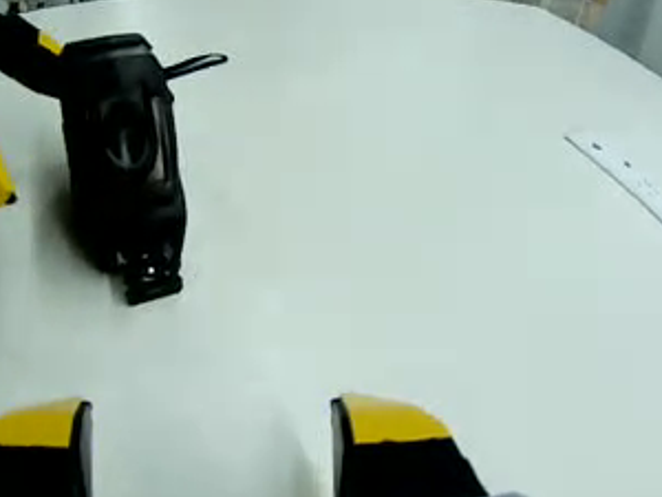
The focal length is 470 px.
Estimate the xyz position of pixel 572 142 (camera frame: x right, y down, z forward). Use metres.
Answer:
(0.223, -0.087, 0.374)

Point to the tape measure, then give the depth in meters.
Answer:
(122, 166), 0.162 meters

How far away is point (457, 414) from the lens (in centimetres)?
16.8

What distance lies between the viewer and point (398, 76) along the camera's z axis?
403mm

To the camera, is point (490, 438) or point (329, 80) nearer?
point (490, 438)

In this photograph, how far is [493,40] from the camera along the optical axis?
0.580 meters

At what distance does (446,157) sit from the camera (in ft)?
1.000

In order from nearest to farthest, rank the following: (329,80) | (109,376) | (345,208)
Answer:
(109,376) < (345,208) < (329,80)

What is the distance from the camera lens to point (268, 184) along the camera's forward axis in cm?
25.0

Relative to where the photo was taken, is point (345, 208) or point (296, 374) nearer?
point (296, 374)

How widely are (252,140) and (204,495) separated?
8.28 inches

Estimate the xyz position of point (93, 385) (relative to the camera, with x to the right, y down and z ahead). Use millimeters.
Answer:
(-81, 51, 145)

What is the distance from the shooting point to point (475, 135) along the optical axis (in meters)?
0.340

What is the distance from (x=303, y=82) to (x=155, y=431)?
293mm

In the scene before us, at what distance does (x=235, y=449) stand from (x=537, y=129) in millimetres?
359

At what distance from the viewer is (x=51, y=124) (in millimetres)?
259

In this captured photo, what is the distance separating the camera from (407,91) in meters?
0.377

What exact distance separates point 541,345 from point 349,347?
9.4 cm
